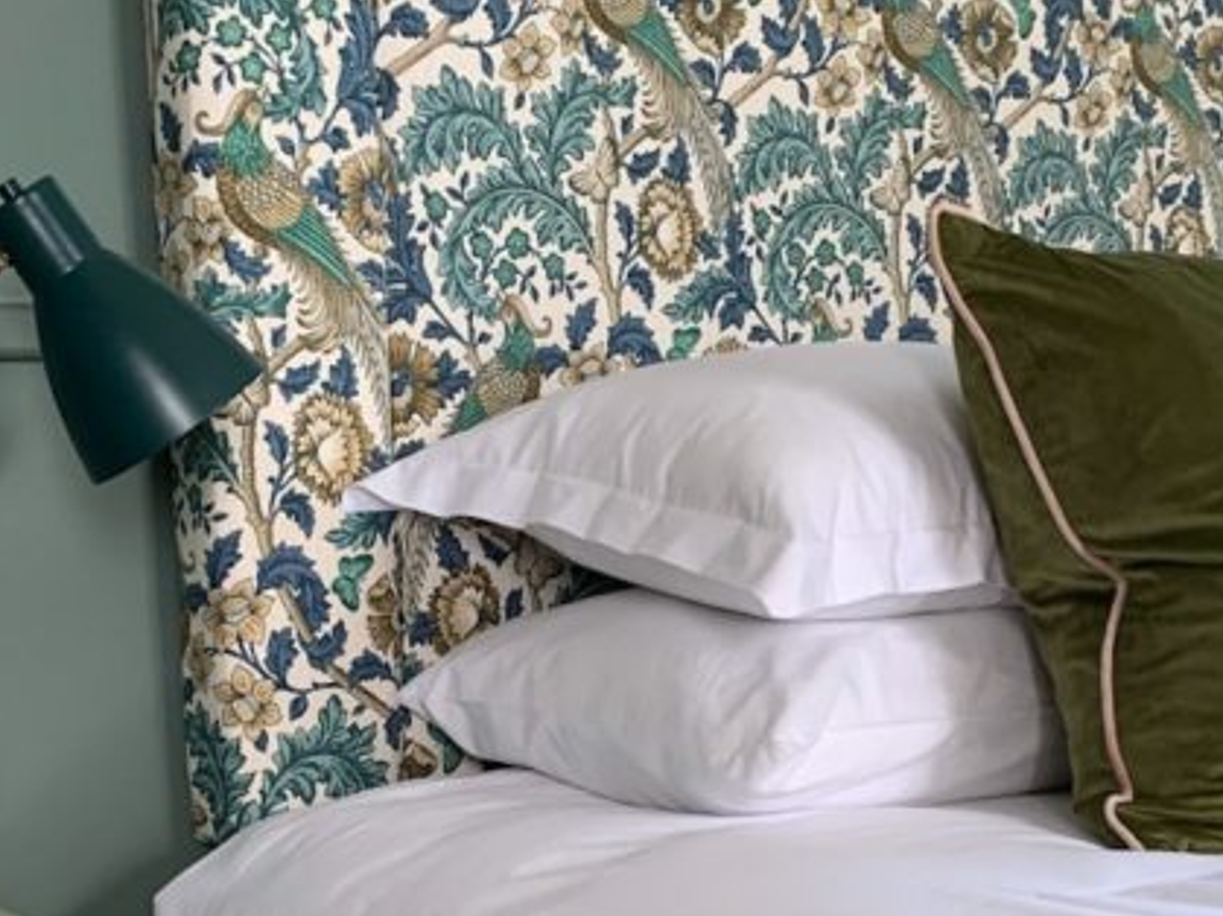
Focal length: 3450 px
Prompt: how far between the desk lamp at pixel column 112, row 430 and the upholstered headboard at pixel column 696, row 83
A rough figure will do. Say it as you would aloud.
Response: Seventy-eight centimetres

Prompt: The desk lamp at pixel column 112, row 430 or the upholstered headboard at pixel column 696, row 83, farther from camera?
Response: The upholstered headboard

